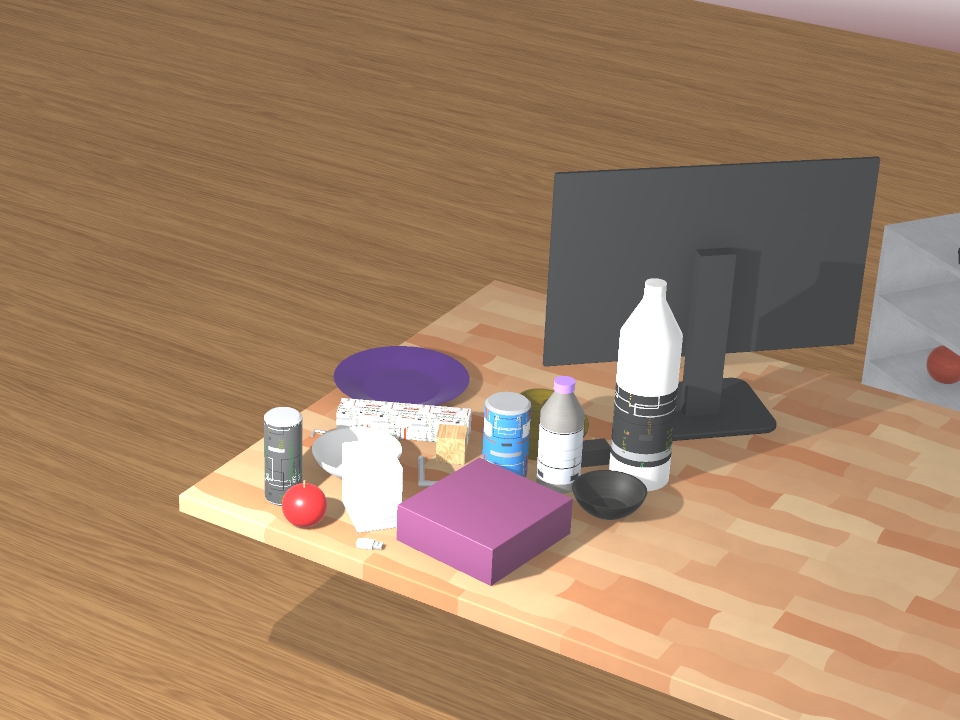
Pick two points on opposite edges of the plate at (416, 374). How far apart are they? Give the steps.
Real size ≈ 21.0 cm
Edge pixels: (336, 368), (468, 379)
Size in pixels = √((468 − 336)² + (379 − 368)²) = 132 px
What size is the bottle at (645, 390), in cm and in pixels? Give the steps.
Real size ≈ 29.9 cm
Edge pixels: (638, 478), (656, 278)
Size in pixels = √((656 − 638)² + (478 − 278)²) = 201 px
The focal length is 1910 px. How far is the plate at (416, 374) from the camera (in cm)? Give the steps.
Distance from the camera = focal length × real size / size in pixels = 1910 × 21.0 / 132 = 303.9 cm
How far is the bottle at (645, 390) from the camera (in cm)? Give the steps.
Distance from the camera = focal length × real size / size in pixels = 1910 × 29.9 / 201 = 284.1 cm
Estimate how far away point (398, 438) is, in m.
2.863
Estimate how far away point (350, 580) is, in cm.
369.4
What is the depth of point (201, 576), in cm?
368.5
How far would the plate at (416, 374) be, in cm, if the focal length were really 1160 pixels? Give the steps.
Distance from the camera = focal length × real size / size in pixels = 1160 × 21.0 / 132 = 184.5 cm
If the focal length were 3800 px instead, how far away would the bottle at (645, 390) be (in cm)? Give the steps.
Distance from the camera = focal length × real size / size in pixels = 3800 × 29.9 / 201 = 565.3 cm
